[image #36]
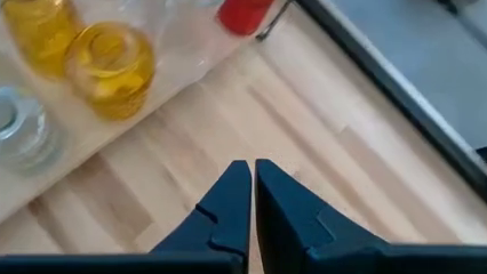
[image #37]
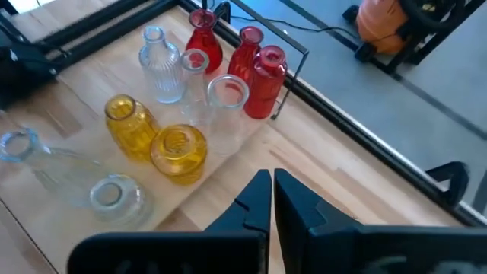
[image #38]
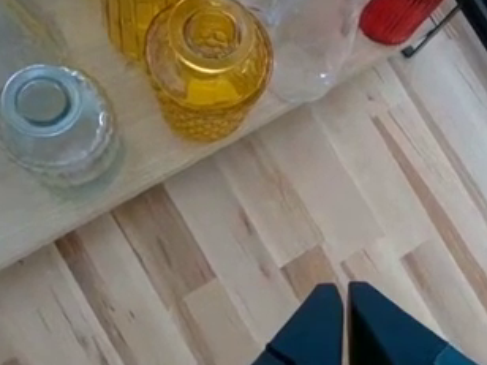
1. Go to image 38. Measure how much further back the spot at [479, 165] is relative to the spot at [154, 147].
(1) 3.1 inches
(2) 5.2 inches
(1) 3.1 inches
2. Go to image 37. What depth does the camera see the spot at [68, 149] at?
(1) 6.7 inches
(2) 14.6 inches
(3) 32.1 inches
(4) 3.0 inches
(2) 14.6 inches
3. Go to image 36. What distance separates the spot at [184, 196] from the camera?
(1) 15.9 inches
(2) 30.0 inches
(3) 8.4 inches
(1) 15.9 inches
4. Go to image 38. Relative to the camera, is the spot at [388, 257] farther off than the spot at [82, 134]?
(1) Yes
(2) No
(1) Yes
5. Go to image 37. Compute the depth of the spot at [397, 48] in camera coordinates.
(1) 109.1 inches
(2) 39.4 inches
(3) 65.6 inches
(3) 65.6 inches
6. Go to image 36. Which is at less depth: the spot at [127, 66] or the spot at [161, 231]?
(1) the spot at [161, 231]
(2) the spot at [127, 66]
(2) the spot at [127, 66]
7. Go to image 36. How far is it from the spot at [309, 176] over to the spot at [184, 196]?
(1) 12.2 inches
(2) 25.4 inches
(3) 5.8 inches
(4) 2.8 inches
(3) 5.8 inches
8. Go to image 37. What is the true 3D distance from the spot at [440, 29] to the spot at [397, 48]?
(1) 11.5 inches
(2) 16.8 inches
(1) 11.5 inches
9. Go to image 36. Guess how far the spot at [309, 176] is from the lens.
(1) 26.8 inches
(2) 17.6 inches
(2) 17.6 inches
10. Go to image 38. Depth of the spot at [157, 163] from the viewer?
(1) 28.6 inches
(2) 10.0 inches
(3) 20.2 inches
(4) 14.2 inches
(4) 14.2 inches
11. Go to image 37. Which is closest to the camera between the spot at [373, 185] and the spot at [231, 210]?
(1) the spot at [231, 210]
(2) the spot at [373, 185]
(1) the spot at [231, 210]
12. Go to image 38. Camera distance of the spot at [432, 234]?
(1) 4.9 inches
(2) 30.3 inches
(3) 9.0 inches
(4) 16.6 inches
(4) 16.6 inches
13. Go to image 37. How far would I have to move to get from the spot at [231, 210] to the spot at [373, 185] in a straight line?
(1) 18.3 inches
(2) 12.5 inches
(1) 18.3 inches
